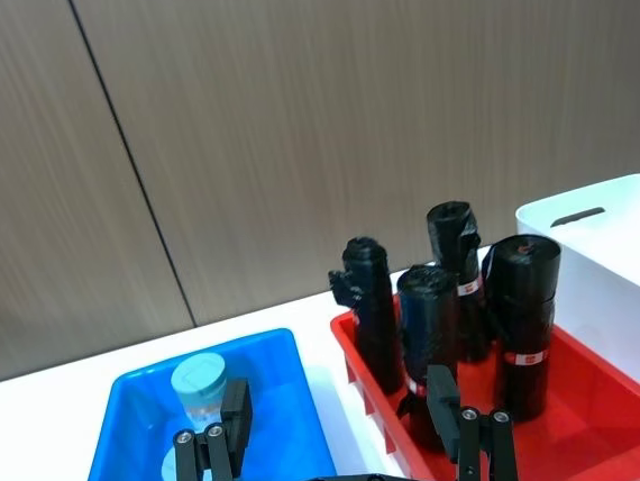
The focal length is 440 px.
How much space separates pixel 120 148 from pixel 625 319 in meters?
0.527

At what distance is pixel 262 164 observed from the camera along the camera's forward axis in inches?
21.28

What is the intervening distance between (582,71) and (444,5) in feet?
0.730

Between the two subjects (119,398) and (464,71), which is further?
(464,71)

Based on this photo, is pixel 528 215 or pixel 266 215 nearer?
pixel 528 215

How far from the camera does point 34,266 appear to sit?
0.523 meters

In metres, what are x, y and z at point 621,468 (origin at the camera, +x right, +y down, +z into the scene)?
(0.181, 0.136, 0.264)

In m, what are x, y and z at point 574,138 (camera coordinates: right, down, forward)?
(0.362, -0.145, 0.624)

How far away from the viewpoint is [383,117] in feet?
1.809

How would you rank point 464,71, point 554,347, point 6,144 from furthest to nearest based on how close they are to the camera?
point 464,71
point 6,144
point 554,347

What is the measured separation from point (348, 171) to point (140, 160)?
25.1cm

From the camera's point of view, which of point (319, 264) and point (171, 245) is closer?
point (171, 245)

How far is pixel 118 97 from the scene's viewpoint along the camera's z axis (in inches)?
18.74

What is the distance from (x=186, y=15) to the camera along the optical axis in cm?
46.1

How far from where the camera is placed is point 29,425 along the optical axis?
1.591ft

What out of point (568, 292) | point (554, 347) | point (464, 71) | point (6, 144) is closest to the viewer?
point (554, 347)

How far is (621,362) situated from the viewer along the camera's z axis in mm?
389

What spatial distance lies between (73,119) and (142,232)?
5.72 inches

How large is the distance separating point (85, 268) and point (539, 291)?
1.629 feet

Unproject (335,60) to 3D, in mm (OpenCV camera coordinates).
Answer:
(18, -210, 512)

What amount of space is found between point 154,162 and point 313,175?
0.191m

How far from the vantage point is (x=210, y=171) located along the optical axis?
20.83 inches

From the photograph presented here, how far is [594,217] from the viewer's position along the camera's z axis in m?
0.527
